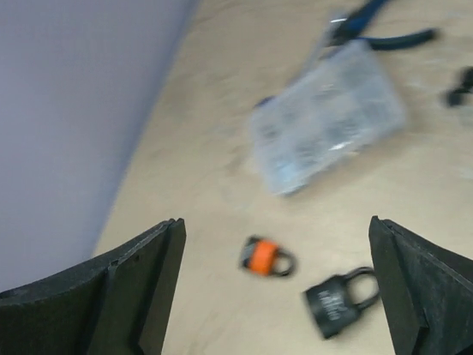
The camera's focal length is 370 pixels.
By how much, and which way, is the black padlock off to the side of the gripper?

right: 5.9 centimetres

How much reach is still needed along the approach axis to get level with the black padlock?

7.2 centimetres

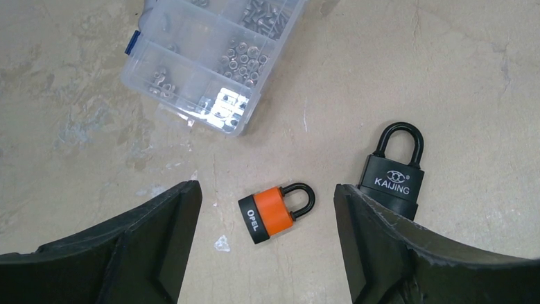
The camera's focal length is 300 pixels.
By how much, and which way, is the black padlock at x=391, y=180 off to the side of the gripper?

right: 10.7 centimetres

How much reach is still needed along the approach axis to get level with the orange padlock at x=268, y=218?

5.2 centimetres

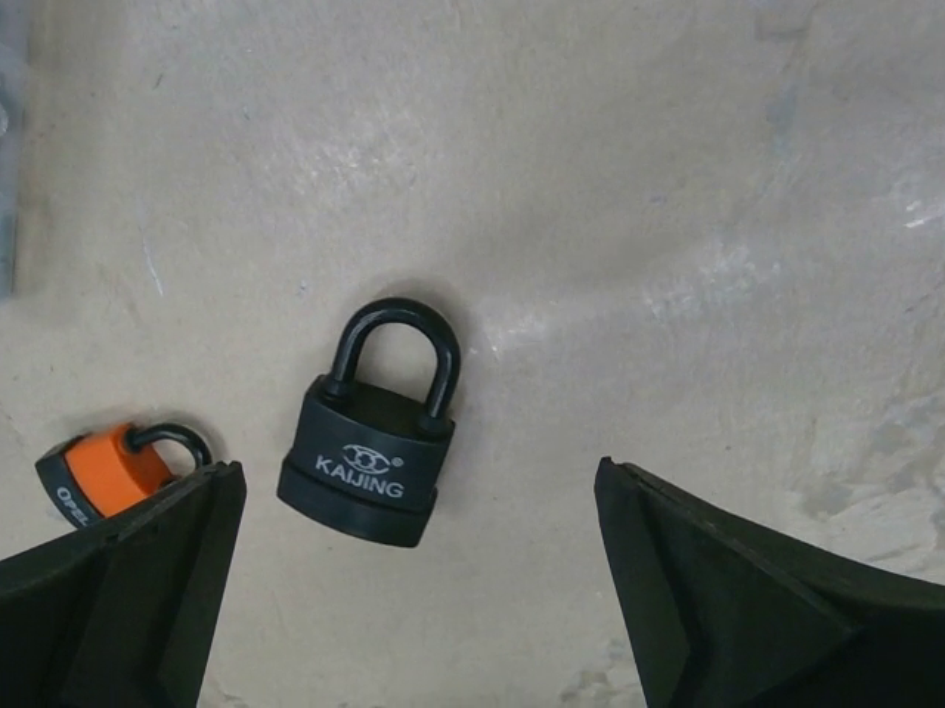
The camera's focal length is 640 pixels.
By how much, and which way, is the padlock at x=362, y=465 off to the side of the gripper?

left: 2.0 centimetres

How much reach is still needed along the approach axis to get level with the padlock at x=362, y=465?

4.1 centimetres

